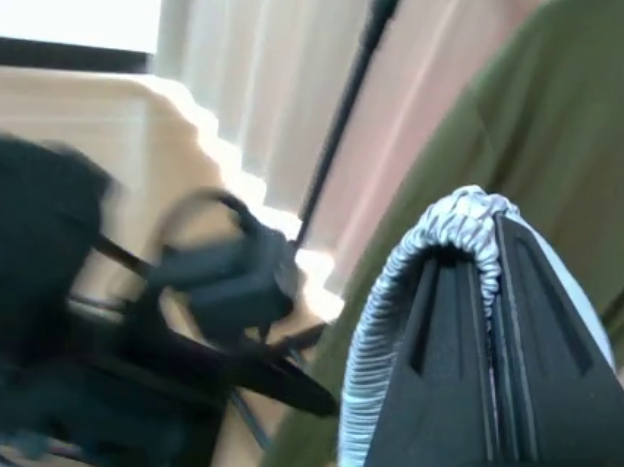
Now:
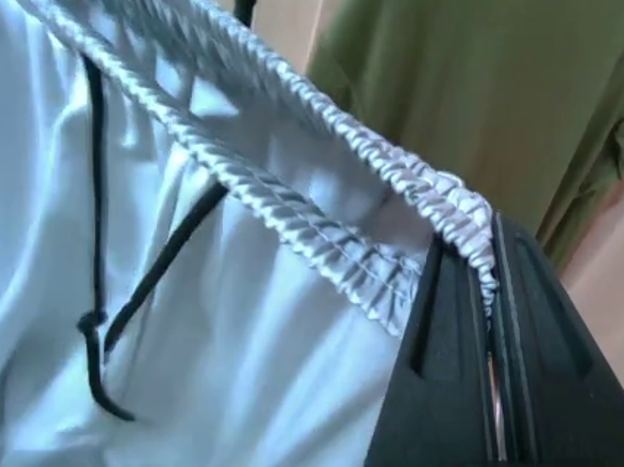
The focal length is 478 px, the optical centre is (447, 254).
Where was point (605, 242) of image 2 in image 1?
out of view
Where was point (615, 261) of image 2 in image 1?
out of view
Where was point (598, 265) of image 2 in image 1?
out of view
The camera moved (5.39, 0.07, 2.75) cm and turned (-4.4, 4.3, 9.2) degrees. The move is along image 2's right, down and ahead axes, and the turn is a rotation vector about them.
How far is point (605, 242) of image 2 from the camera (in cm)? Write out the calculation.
Match in image 1: out of view, so can't triangulate
Depth ≈ 71.3 cm
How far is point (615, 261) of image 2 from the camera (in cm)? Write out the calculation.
Match in image 1: out of view, so can't triangulate
Depth ≈ 71.6 cm
